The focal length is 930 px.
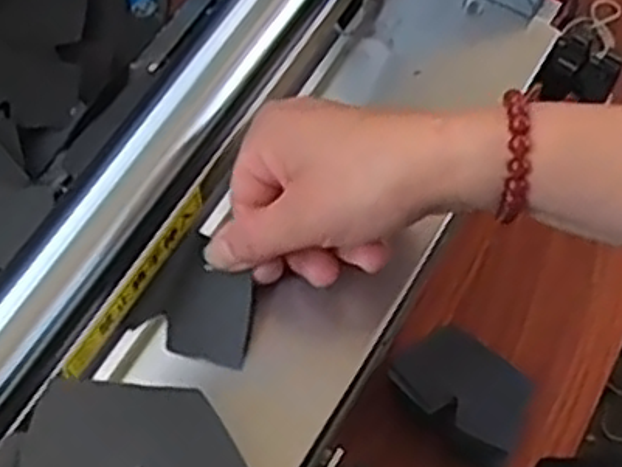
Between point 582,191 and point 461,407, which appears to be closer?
point 582,191

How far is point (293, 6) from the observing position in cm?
46.8

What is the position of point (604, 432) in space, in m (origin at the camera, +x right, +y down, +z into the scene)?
(0.412, 0.279, 1.303)

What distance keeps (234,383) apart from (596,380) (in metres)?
0.298

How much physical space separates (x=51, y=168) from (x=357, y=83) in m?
0.177

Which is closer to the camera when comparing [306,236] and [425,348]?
[306,236]

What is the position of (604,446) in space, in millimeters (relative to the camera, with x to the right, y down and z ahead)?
(403, 292, 1275)

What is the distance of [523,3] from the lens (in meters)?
0.506

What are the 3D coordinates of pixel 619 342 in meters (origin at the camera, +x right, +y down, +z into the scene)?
(0.204, 0.072, 0.615)

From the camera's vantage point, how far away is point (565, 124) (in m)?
0.345

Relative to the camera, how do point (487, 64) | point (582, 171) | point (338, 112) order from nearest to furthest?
point (582, 171) < point (338, 112) < point (487, 64)

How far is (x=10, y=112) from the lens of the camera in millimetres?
557

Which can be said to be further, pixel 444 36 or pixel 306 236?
pixel 444 36

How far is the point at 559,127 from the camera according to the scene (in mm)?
346

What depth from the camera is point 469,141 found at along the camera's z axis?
35.9cm

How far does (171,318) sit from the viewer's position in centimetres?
42.4

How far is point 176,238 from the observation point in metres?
0.417

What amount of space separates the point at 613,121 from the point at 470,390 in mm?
273

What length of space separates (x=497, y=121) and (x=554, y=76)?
7.25 inches

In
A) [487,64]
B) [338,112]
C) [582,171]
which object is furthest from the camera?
[487,64]

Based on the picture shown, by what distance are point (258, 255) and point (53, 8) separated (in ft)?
0.960

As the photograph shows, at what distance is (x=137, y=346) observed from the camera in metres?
0.420

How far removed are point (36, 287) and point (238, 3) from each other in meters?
0.172
